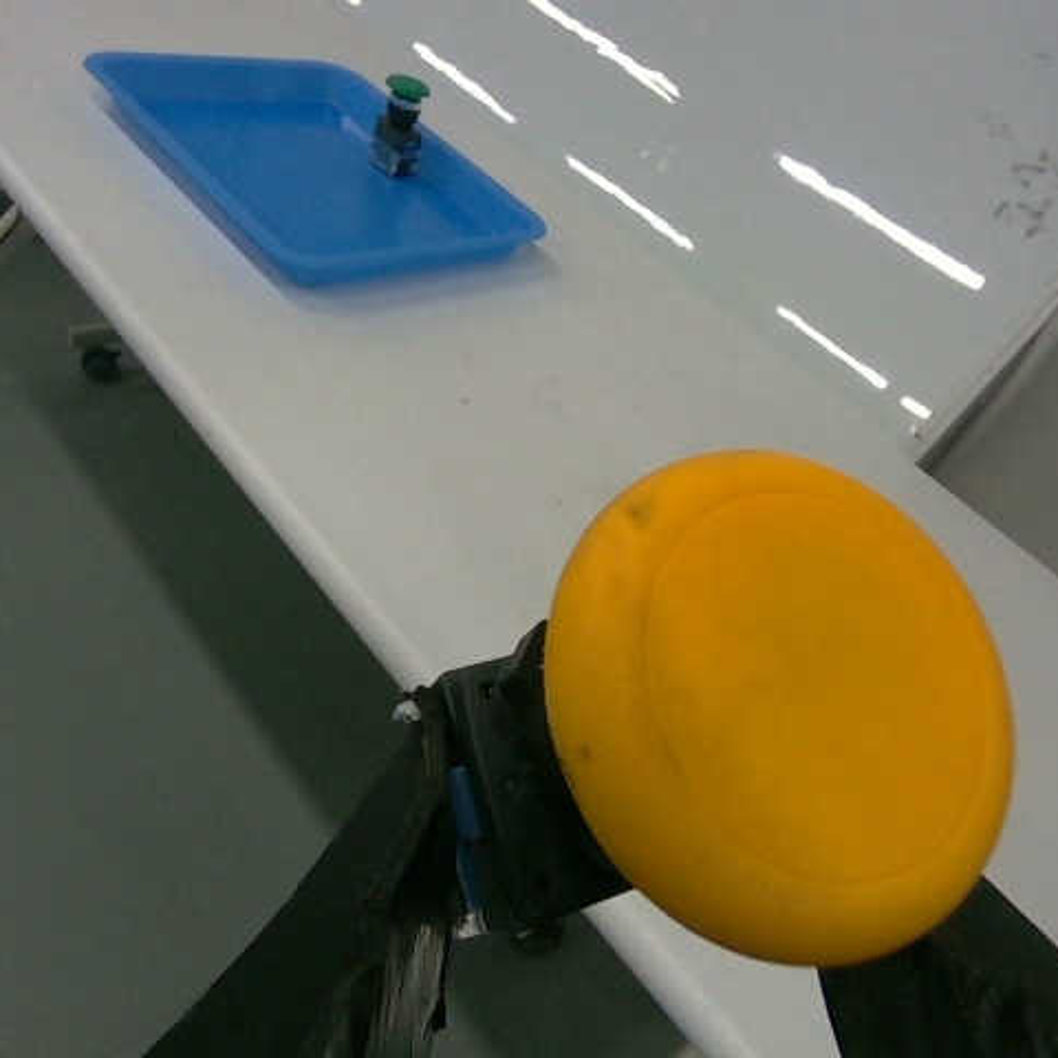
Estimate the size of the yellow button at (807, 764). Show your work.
True span ≈ 3.9 cm
Edge pixels: (660, 470), (899, 947)
Span in pixels = √((899 - 660)² + (947 - 470)²) = 534 px
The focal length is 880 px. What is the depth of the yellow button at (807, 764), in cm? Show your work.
Distance from the camera = focal length · true span / span in pixels = 880 · 3.9 / 534 = 6.4 cm
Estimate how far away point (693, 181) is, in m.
0.832
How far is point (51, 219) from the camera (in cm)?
57.4
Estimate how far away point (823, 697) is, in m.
0.063
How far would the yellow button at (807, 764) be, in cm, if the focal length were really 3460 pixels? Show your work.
Distance from the camera = focal length · true span / span in pixels = 3460 · 3.9 / 534 = 25.3 cm
